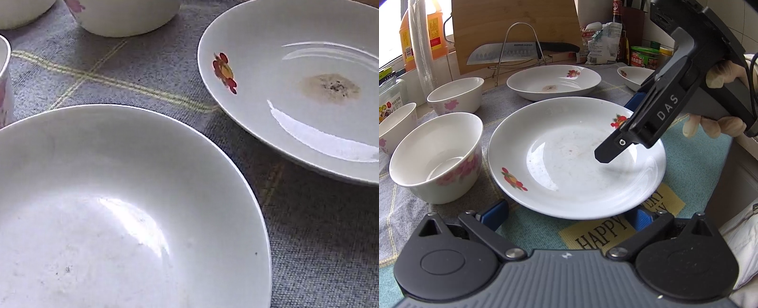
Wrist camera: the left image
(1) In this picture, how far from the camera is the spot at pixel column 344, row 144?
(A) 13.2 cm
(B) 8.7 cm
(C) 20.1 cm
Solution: C
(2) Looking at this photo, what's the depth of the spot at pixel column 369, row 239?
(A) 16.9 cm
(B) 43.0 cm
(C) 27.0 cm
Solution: A
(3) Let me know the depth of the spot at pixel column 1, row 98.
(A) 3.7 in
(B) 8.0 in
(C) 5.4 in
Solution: B
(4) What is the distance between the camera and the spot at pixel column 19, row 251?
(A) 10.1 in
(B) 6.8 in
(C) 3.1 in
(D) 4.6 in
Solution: B
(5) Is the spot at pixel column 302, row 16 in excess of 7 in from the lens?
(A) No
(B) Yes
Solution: B
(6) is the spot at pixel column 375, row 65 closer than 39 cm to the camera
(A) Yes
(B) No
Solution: A
